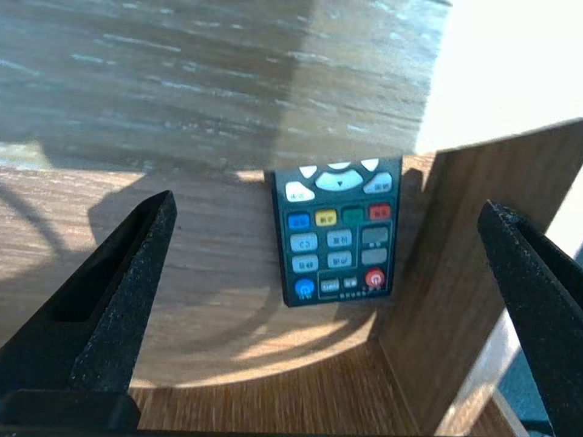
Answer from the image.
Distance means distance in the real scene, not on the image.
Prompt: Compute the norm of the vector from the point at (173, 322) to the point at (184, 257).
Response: about 0.036 m

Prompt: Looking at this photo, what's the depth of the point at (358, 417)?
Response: about 0.168 m

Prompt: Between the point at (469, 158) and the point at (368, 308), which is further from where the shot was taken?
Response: the point at (368, 308)

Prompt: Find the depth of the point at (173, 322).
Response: about 0.184 m

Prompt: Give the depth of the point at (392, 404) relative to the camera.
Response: about 0.169 m

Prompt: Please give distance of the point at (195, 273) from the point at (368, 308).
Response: about 0.083 m

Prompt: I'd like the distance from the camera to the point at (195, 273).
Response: about 0.174 m

